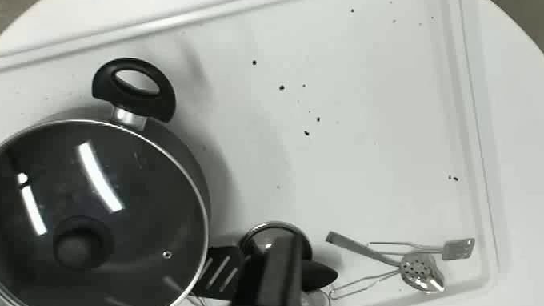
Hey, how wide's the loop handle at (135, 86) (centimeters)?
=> 5.4 cm.
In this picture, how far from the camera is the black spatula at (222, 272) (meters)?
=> 0.737 m.
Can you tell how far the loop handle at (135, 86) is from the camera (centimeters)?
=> 62.1 cm.
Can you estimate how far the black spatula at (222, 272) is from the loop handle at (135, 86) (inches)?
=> 9.9 in.
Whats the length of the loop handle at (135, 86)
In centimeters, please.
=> 8.2 cm.
